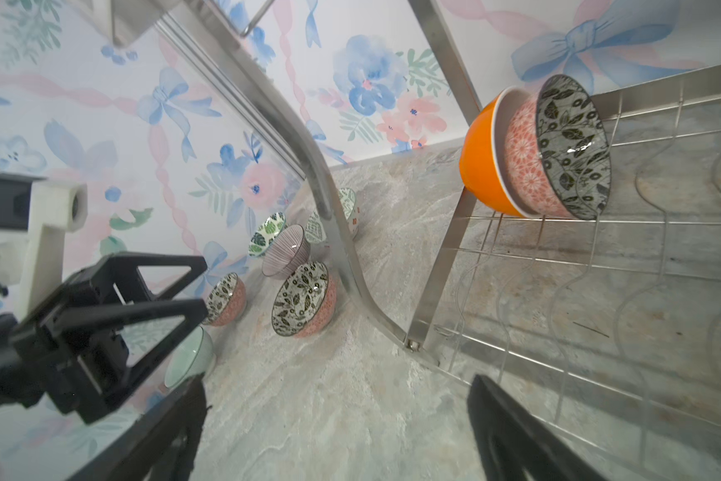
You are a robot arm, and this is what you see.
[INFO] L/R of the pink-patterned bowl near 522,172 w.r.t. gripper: Right
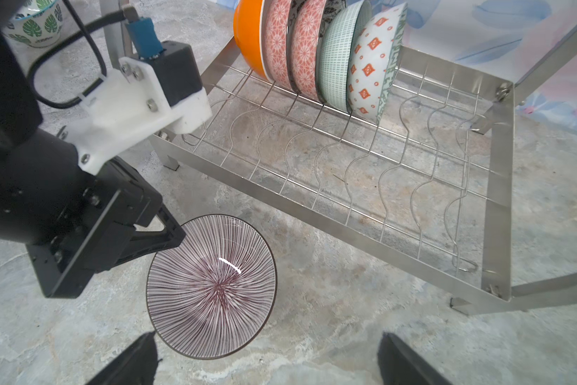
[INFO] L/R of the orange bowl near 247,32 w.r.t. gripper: Left
